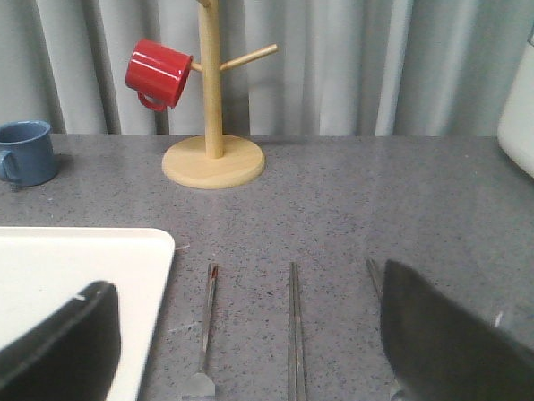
Q: Are the gripper fingertips closer than 52cm to the tray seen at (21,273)?
A: yep
Q: to reach the slim silver utensil seen at (296,387) the gripper should move how much each direction in its frame
Use a full sentence.
A: For the jaws to reach the slim silver utensil seen at (296,387), they need to travel 3.5cm right, 18.9cm down and 16.7cm forward.
Q: In the image from the wrist camera, what shift lines the gripper up on the fork seen at (198,396)? Use a full sentence.
A: Lining the jaws up with the fork seen at (198,396) requires a translation of 3.9cm left and 19.2cm down.
Q: What's the remaining forward stroke to the fork seen at (198,396)? Use a full sentence.
A: The fork seen at (198,396) lies ahead of the gripper tips, along the gripper axis, by 16.0cm.
